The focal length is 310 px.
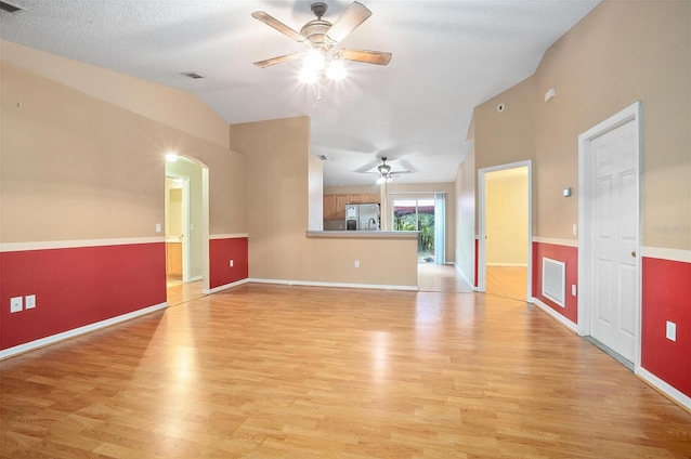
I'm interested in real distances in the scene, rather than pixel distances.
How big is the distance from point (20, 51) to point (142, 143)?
1249 mm

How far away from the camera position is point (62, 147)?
2986 millimetres

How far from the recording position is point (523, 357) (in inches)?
103

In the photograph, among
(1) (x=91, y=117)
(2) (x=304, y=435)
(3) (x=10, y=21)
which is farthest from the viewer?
(1) (x=91, y=117)

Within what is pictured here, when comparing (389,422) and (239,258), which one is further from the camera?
(239,258)

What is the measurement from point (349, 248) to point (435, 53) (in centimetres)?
318

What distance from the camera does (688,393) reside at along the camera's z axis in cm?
187

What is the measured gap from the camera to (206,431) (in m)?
1.68

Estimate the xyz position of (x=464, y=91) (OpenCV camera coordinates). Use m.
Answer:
(1.77, -2.06, 4.57)

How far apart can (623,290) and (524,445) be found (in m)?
1.92

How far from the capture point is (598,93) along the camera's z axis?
282 centimetres

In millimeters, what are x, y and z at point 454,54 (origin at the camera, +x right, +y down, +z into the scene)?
(1306, -2099, 3684)

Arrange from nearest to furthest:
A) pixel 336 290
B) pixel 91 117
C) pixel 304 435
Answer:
pixel 304 435 → pixel 91 117 → pixel 336 290

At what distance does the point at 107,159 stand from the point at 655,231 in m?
5.05

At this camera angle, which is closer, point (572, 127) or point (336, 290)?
point (572, 127)

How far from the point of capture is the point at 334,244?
216 inches

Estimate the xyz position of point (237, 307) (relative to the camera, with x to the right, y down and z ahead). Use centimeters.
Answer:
(-146, 107, 417)

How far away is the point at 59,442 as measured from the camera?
5.27 feet

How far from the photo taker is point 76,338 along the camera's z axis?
10.1ft

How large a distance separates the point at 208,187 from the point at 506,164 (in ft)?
15.4

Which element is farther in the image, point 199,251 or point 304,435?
point 199,251

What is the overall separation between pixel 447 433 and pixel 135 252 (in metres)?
3.87

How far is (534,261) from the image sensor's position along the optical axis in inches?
172
